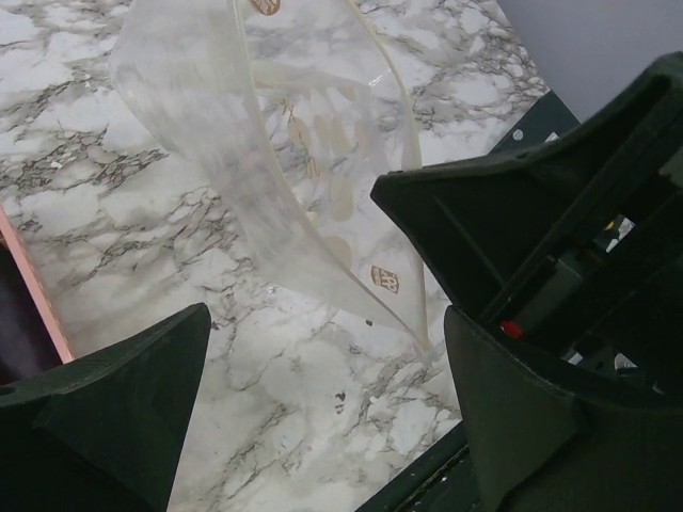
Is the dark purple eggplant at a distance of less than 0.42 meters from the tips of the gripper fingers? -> yep
